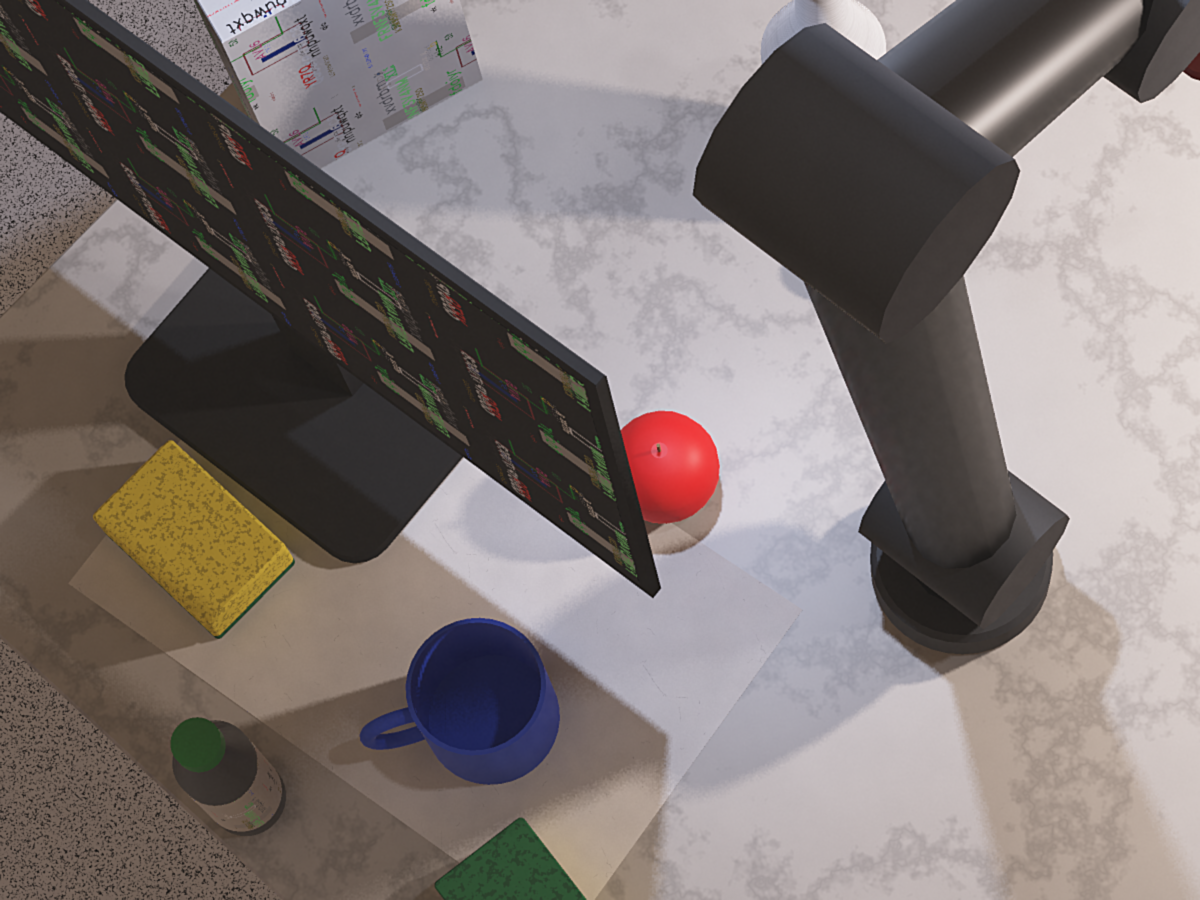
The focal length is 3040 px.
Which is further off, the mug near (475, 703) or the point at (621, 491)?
the mug near (475, 703)
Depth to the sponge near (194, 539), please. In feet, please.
6 feet
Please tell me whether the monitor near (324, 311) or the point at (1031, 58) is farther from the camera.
the monitor near (324, 311)
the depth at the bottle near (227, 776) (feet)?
6 feet
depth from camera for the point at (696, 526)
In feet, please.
6 feet
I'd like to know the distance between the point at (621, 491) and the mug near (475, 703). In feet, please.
1 foot
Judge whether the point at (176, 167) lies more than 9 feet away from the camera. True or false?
false
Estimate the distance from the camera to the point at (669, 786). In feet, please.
6 feet
